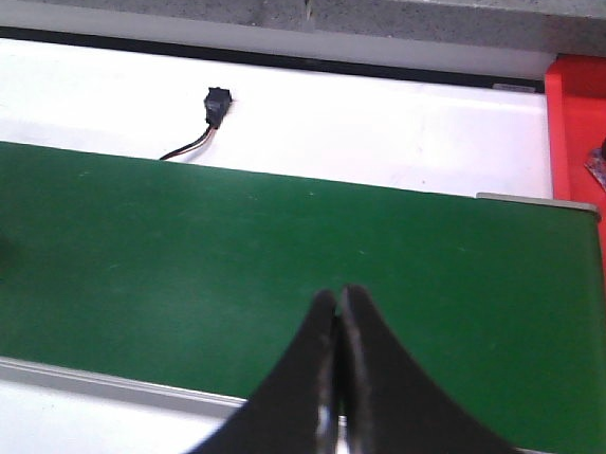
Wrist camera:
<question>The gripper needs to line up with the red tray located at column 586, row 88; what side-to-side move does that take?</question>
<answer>right: 21.9cm</answer>
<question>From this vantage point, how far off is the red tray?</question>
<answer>47.0cm</answer>
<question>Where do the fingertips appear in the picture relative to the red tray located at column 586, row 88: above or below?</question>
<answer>below</answer>
